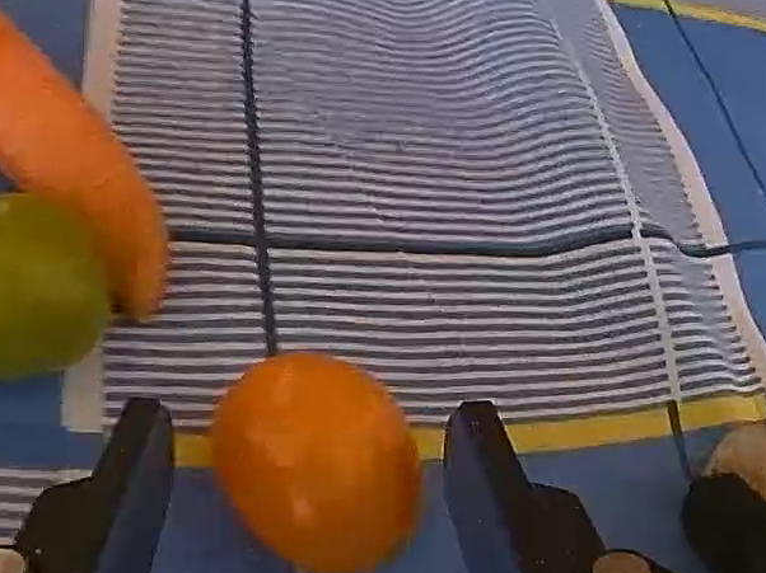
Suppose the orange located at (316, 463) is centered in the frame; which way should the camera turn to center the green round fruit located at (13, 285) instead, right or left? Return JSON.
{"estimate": "left"}
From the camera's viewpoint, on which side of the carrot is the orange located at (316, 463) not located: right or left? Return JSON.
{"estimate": "left"}
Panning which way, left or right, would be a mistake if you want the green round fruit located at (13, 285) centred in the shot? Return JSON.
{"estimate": "right"}
